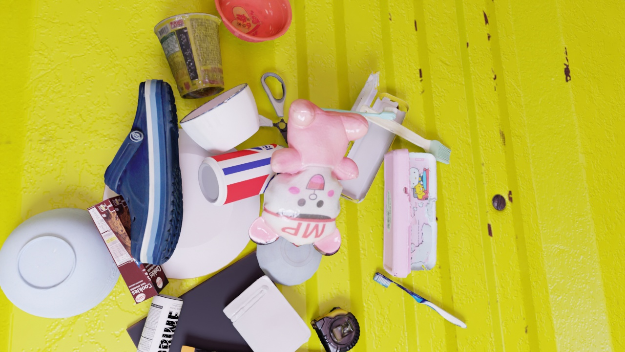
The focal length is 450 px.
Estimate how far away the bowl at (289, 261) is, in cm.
68.6
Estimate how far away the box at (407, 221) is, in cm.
72.7
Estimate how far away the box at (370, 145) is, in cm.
74.0
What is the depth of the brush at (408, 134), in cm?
76.6
